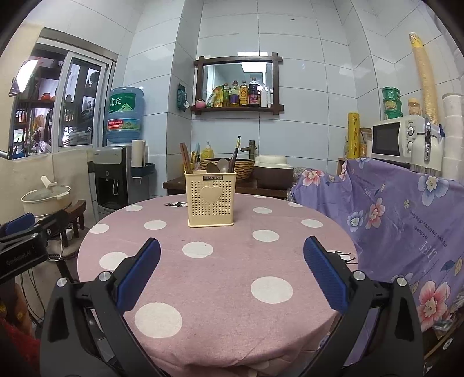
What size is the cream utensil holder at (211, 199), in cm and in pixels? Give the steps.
Physical span ≈ 15.3 cm
Opposite edges: (210, 173), (212, 226)
Span in pixels = √((212 − 210)² + (226 − 173)²) = 53 px
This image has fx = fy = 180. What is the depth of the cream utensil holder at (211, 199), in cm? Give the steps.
Depth = focal length × physical span ÷ span in pixels = 180 × 15.3 ÷ 53 = 52.0 cm
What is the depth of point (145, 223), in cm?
49.7
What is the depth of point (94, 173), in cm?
98.1
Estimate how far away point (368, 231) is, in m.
0.677
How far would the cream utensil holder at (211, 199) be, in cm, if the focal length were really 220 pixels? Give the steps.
Depth = focal length × physical span ÷ span in pixels = 220 × 15.3 ÷ 53 = 63.5 cm
